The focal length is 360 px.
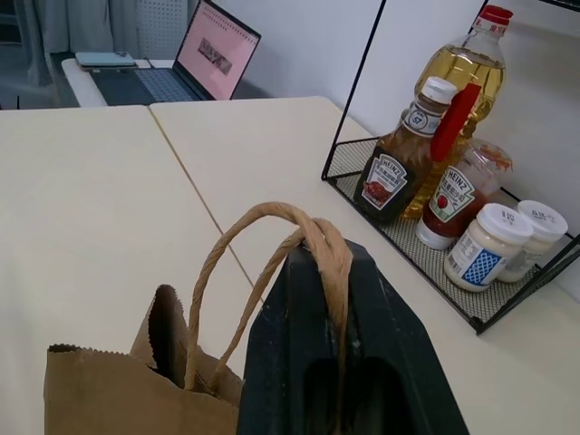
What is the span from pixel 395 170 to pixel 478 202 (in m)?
0.106

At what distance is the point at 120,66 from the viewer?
3.483ft

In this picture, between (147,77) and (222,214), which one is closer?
(222,214)

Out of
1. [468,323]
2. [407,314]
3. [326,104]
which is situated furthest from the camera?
[326,104]

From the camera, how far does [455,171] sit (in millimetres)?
443

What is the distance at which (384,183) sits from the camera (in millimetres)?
480

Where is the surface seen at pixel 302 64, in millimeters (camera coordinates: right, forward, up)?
(42, 905, 385)

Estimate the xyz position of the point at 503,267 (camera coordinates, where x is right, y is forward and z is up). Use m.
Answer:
(0.257, 0.418, -0.061)

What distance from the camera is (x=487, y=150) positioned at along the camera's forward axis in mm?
430

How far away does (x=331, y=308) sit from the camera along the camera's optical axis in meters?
0.066

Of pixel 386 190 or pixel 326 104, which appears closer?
pixel 386 190

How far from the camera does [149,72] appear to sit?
108.3cm

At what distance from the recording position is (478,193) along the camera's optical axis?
428mm

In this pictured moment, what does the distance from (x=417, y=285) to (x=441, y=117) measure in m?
0.209

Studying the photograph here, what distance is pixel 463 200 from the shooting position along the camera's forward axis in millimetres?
442

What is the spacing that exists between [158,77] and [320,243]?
1.151 metres

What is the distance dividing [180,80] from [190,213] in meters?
0.792

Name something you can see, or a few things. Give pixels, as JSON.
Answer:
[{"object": "handles", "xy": [282, 252]}]
